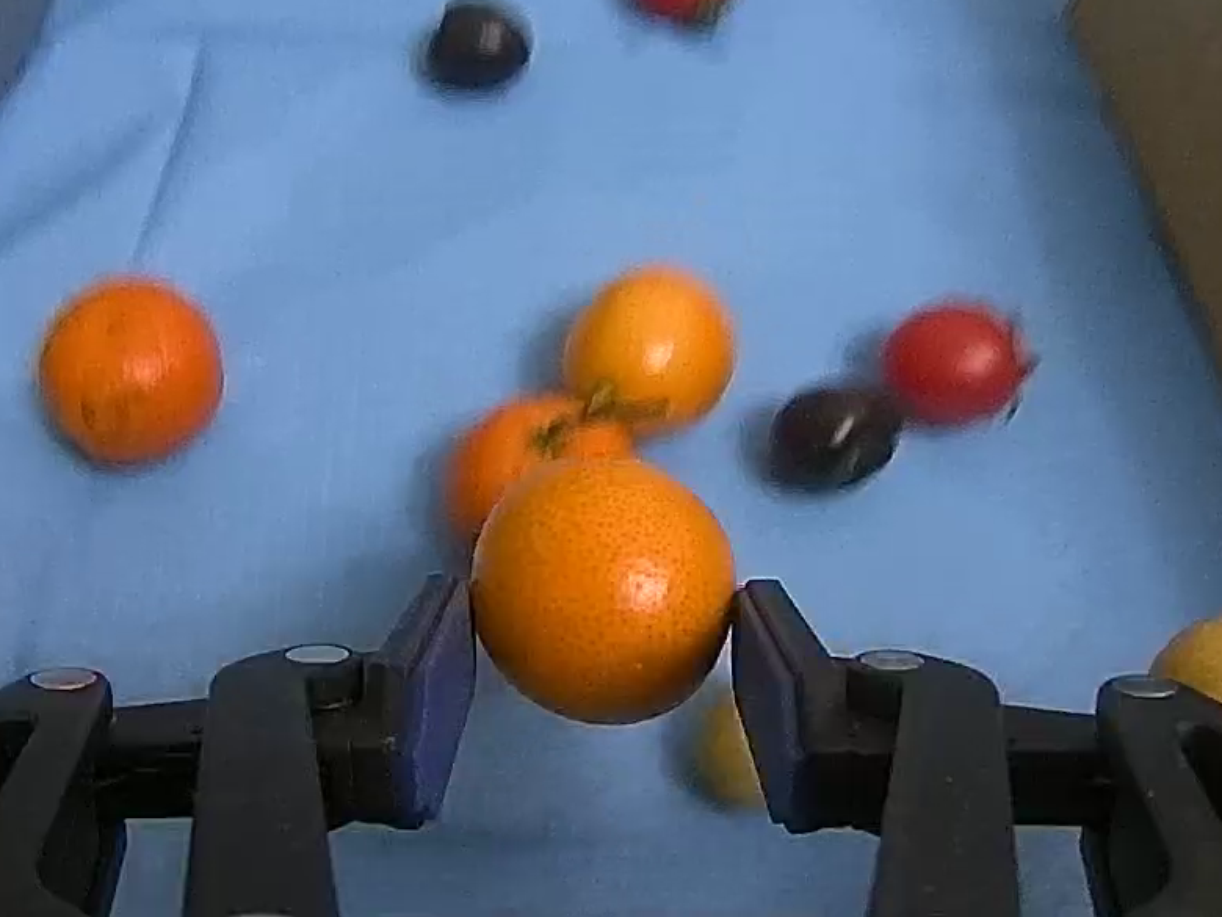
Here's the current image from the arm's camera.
**Is the orange at (603, 582)'s pixel column index in the image lower than the dark fruit at (838, 434)'s?**
Yes.

**To slide the dark fruit at (838, 434) until it touches the orange at (603, 582), which way, right or left, must the dark fruit at (838, 434) be pushed as seen in the image?**
Left.

**A robot must accept the correct claim about distance to the camera. Which does it accept: the dark fruit at (838, 434) is nearer or the orange at (603, 582) is nearer?**
The orange is nearer.

